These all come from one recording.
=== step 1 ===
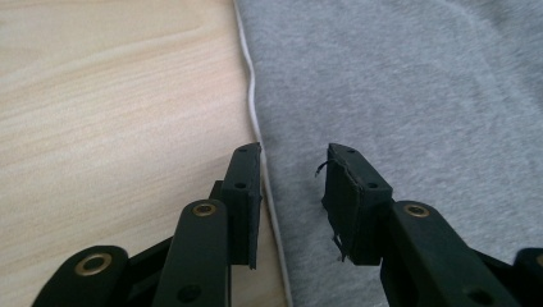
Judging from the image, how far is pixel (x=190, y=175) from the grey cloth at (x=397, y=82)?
Approx. 11.2 centimeters.
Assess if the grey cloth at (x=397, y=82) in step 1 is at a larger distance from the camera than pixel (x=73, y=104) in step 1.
Yes.
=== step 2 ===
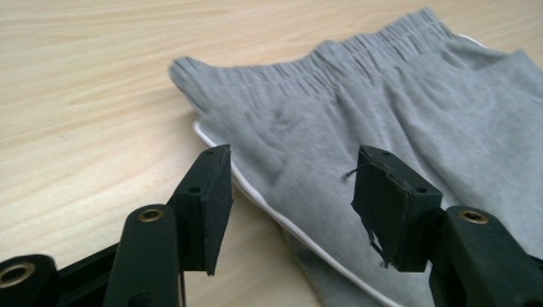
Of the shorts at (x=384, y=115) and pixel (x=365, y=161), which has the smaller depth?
Pixel (x=365, y=161).
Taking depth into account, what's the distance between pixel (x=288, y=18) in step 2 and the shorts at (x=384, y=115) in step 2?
Approx. 13.9 centimeters.
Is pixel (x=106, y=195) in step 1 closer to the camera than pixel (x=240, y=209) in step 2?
Yes.
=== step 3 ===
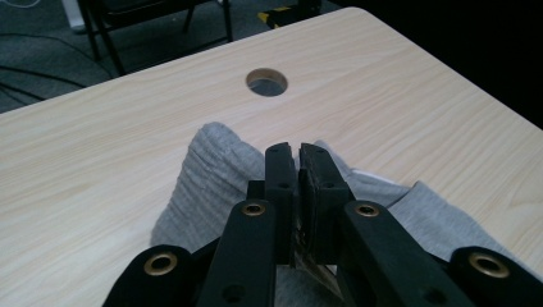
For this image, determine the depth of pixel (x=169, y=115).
Approx. 28.5 centimeters.
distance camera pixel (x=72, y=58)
Approx. 122.9 centimeters.
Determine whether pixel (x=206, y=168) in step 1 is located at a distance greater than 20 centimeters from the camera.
No.
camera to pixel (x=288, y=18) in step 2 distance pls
Approx. 27.2 centimeters.
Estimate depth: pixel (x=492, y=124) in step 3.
Approx. 33.1 centimeters.
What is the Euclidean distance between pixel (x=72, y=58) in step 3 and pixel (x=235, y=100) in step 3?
Approx. 130.5 centimeters.
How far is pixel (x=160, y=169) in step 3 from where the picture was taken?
Approx. 24.8 centimeters.
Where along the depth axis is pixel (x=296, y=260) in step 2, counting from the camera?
Approx. 15.9 centimeters.
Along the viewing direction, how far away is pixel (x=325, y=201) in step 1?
Approx. 11.2 centimeters.
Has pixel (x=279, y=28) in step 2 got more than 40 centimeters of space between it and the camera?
No.
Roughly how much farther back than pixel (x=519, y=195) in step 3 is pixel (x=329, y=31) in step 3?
Approx. 13.5 centimeters.
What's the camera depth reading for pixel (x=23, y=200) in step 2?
Approx. 15.1 centimeters.
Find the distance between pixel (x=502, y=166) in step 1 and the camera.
Approx. 13.2 centimeters.
